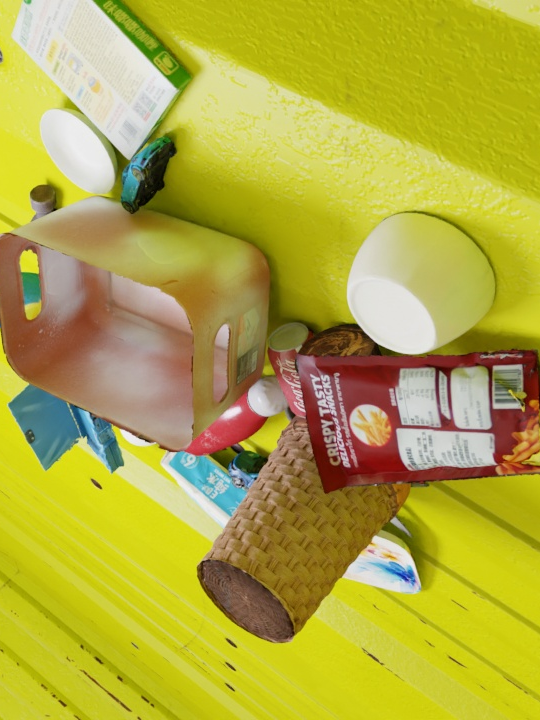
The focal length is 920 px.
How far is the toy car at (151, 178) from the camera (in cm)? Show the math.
Edge pixels: (120, 200), (175, 146)
Physical size parallel to the image plane ≈ 7.6 cm
Size in pixels = √((175 - 120)² + (200 - 146)²) = 77 px
Depth = focal length × physical size / size in pixels = 920 × 7.6 / 77 = 90.8 cm
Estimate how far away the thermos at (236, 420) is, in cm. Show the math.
Edge pixels: (184, 451), (278, 382)
Physical size parallel to the image plane ≈ 14.1 cm
Size in pixels = √((278 - 184)² + (451 - 382)²) = 117 px
Depth = focal length × physical size / size in pixels = 920 × 14.1 / 117 = 110.9 cm
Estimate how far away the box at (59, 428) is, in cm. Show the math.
Edge pixels: (8, 407), (123, 463)
Physical size parallel to the image plane ≈ 18.6 cm
Size in pixels = √((123 - 8)² + (463 - 407)²) = 128 px
Depth = focal length × physical size / size in pixels = 920 × 18.6 / 128 = 133.7 cm
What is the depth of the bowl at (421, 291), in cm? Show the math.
Edge pixels: (346, 285), (496, 285)
Physical size parallel to the image plane ≈ 12.2 cm
Size in pixels = 496 - 346 = 150 px
Depth = focal length × physical size / size in pixels = 920 × 12.2 / 150 = 74.8 cm
